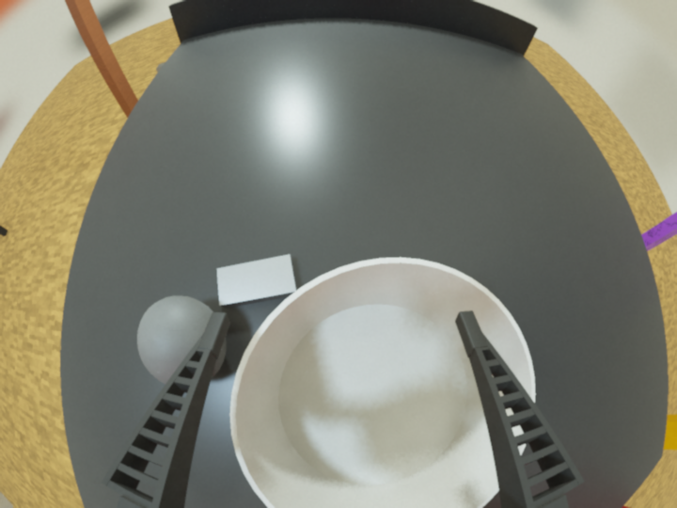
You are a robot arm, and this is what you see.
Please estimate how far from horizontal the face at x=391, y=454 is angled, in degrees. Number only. 0
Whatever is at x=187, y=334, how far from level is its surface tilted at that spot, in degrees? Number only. 37
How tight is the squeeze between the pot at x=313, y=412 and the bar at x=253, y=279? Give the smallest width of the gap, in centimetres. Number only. 2.3
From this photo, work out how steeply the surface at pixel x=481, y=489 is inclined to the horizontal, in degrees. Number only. 86
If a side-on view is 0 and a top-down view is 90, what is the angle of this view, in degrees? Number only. 68
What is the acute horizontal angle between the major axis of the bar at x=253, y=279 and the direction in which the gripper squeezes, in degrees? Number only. 13
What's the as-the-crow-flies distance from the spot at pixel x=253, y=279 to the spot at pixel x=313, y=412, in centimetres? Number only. 11.2
